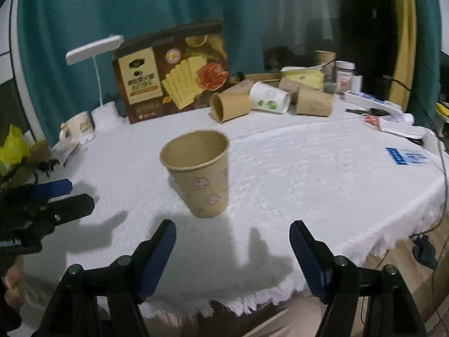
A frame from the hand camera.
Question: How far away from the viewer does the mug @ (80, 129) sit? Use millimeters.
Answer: 472 millimeters

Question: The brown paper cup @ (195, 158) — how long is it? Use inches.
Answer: 4 inches

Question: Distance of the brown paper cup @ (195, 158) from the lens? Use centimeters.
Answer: 23 centimeters

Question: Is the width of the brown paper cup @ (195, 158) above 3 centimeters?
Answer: yep

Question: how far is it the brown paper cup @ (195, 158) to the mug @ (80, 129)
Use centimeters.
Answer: 53 centimeters

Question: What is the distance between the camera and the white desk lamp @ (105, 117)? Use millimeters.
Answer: 516 millimeters

